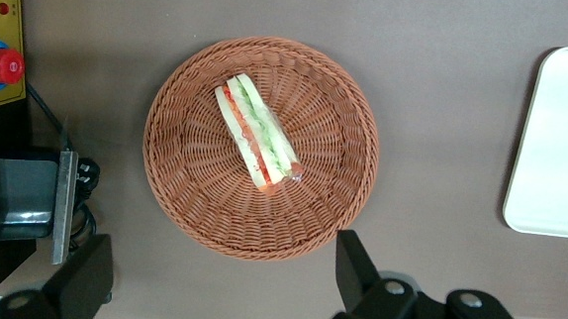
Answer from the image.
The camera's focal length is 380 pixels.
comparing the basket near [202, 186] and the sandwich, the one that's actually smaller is the sandwich.
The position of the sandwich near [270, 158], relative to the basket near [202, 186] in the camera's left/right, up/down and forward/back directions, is 0.097 m right, 0.057 m up and 0.119 m back.
